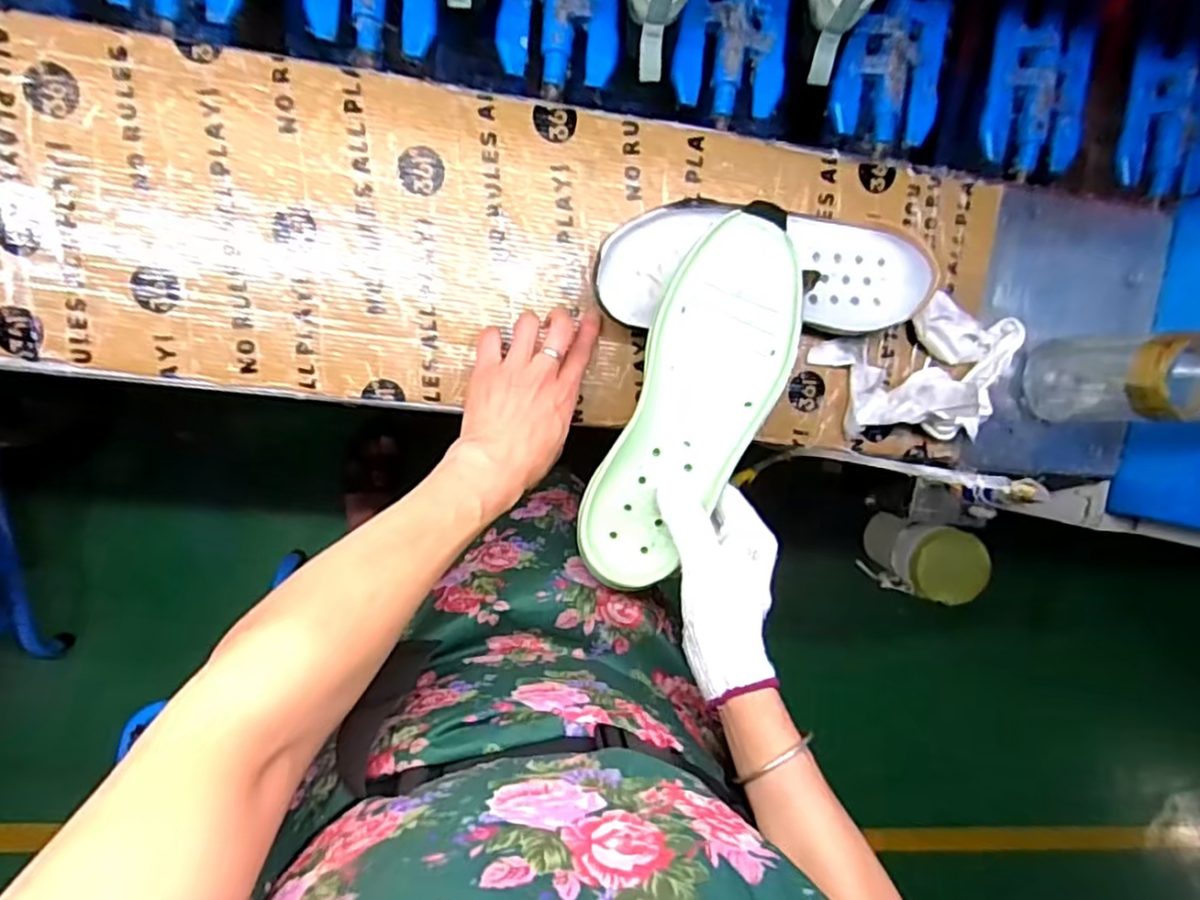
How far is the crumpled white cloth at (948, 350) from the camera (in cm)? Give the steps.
Edge pixels: (805, 355), (1016, 355)
Physical span ≈ 17.1 cm
Span in pixels = 1016 - 805 = 211 px
Focal length ≈ 690 px
Depth = focal length * physical span / span in pixels = 690 * 17.1 / 211 = 55.9 cm
